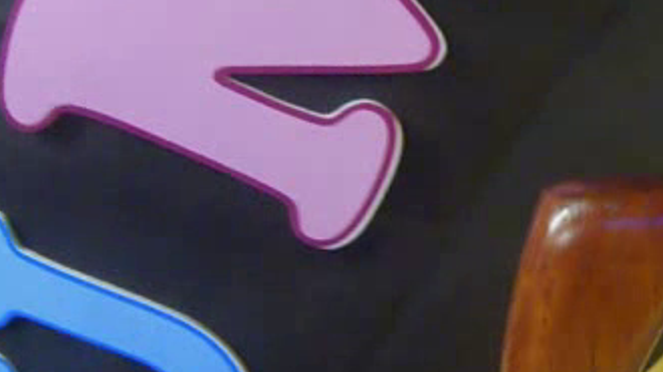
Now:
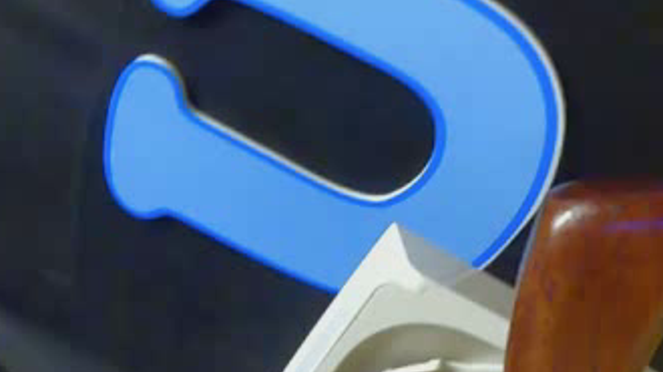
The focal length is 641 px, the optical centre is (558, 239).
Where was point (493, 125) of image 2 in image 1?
out of view
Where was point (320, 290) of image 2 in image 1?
out of view
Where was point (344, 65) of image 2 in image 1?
[104, 352]
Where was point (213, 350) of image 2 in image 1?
out of view
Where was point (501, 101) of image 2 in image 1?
out of view
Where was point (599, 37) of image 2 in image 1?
[244, 321]
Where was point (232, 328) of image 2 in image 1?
out of view
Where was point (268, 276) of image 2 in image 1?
out of view
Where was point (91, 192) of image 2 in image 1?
out of view
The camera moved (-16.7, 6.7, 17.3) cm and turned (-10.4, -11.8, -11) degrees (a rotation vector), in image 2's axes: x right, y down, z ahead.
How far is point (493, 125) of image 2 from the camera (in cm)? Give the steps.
Match in image 1: out of view, so can't triangulate
Depth by eye ≈ 35.5 cm
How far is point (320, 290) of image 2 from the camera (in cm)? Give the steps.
Match in image 1: out of view, so can't triangulate
Depth by eye ≈ 46.2 cm
